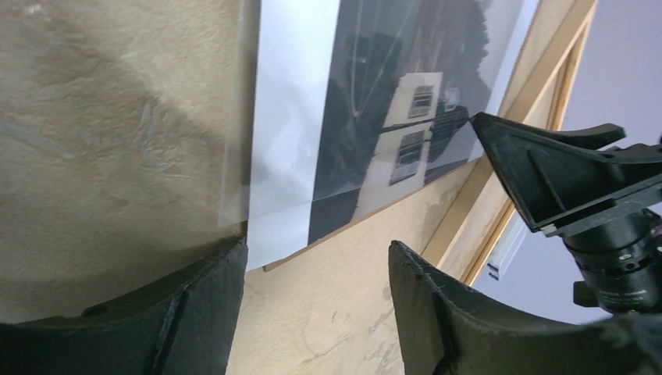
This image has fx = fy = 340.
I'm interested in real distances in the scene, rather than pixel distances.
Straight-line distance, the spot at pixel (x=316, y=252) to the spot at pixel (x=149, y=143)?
roughly 12 centimeters
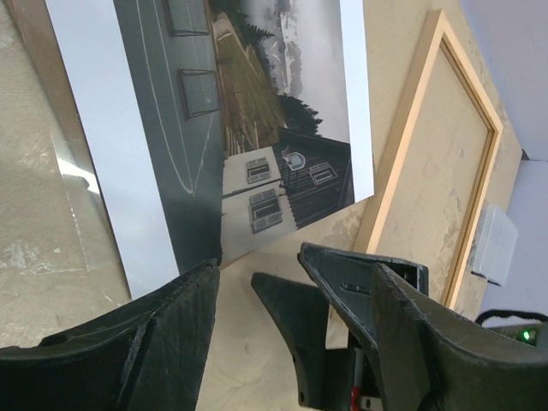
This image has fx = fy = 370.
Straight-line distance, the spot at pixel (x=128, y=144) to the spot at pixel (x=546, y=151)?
roughly 96 centimeters
